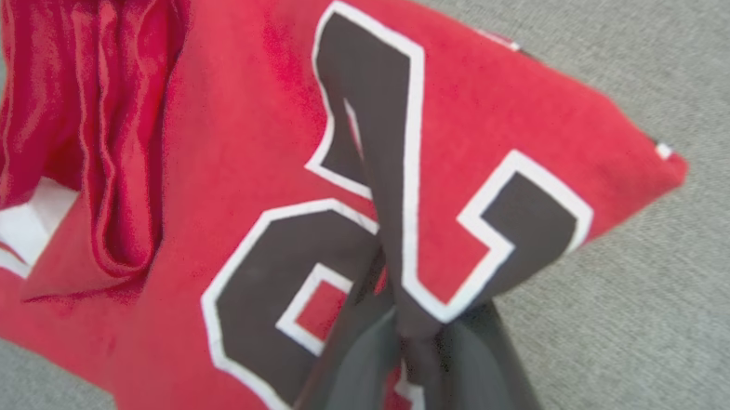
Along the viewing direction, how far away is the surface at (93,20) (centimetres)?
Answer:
13.6
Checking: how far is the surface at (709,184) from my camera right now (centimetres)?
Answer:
14.9
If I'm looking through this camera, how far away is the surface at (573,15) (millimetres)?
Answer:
173
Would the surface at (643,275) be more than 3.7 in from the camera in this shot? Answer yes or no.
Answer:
yes
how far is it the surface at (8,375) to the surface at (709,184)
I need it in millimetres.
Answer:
275
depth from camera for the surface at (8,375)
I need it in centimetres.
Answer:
18.9
